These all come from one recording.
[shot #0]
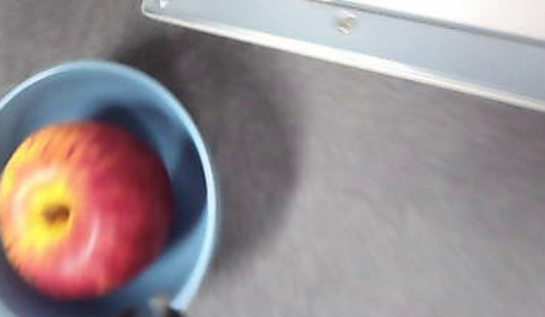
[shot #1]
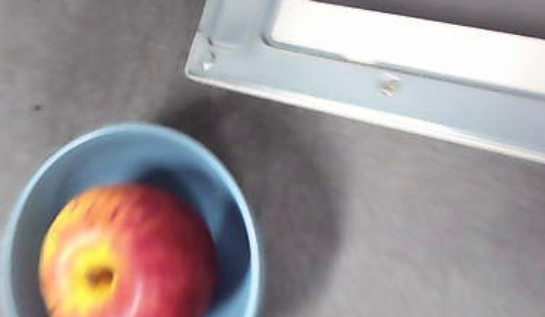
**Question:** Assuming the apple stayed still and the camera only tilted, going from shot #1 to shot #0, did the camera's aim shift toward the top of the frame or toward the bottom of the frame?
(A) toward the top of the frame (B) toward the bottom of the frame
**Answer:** (B)

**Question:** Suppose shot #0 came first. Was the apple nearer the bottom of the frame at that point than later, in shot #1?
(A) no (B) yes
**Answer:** (A)

